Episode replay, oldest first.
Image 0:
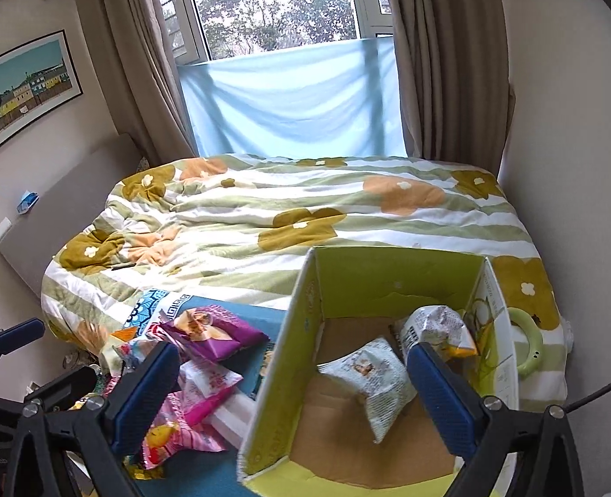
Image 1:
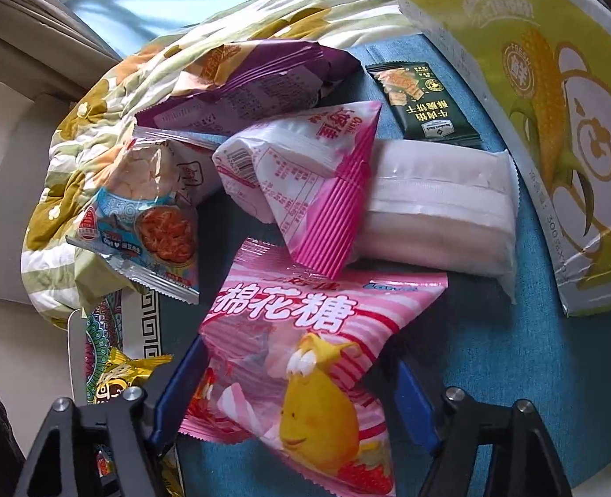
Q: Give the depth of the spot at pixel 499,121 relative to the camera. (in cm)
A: roughly 12.4 centimetres
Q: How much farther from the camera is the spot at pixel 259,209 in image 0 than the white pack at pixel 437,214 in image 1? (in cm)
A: 90.1 centimetres
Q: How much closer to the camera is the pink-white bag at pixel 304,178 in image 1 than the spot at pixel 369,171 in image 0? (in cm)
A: 92.9 centimetres
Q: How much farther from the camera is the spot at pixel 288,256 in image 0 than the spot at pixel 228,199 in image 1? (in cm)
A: 59.6 centimetres
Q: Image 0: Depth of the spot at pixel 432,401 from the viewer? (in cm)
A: roughly 9.1 centimetres
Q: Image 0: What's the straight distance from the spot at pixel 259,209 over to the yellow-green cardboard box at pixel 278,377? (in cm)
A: roughly 82.0 centimetres
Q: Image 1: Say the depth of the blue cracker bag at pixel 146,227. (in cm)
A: roughly 14.4 centimetres
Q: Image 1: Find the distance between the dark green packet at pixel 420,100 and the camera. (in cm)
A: roughly 15.5 centimetres
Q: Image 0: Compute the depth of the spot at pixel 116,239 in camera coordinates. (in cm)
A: roughly 97.3 centimetres
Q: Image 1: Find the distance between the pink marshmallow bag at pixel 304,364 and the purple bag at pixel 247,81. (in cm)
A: roughly 13.8 centimetres
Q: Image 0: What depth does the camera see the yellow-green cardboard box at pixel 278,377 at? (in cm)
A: roughly 25.5 centimetres
